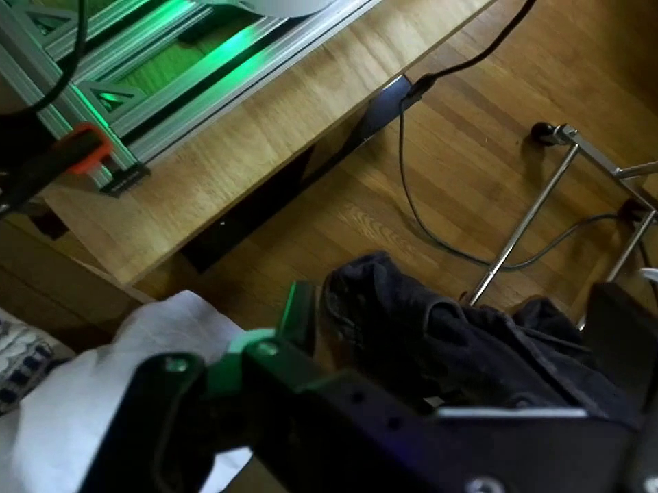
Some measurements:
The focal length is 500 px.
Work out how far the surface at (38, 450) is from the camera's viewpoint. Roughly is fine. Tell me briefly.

The distance from the camera to the surface at (38, 450) is 52 cm.

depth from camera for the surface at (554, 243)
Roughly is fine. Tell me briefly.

The surface at (554, 243) sits 125 cm from the camera.

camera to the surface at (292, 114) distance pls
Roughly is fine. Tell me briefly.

Along the camera's viewing axis, the surface at (292, 114) is 50 cm out.

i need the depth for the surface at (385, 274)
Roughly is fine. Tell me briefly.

Relative to the camera, the surface at (385, 274) sits at a depth of 114 cm.

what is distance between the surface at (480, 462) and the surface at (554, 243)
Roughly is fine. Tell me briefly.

distance from the surface at (480, 462) to the surface at (554, 243) is roughly 130 cm

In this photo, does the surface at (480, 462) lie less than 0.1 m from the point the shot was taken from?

Yes

